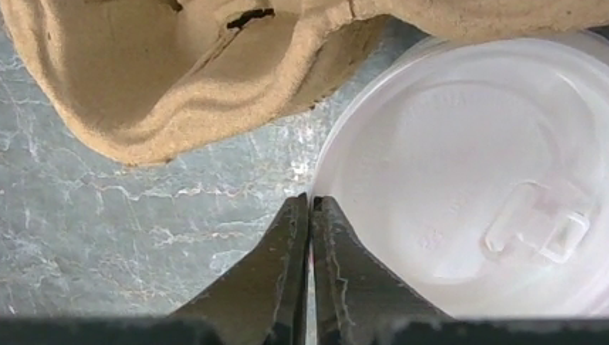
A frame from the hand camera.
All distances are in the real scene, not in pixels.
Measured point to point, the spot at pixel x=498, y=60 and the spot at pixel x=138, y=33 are 4.5in apart.
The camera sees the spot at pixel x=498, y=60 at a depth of 5.7in.
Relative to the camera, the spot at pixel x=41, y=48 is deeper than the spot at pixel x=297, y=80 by 1.4in.
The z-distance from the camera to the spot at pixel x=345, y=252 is 4.1in.
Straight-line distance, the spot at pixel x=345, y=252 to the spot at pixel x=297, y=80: 2.1in.
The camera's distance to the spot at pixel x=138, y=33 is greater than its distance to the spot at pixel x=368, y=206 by 1.2in.
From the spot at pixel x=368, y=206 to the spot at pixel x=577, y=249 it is 2.1in.
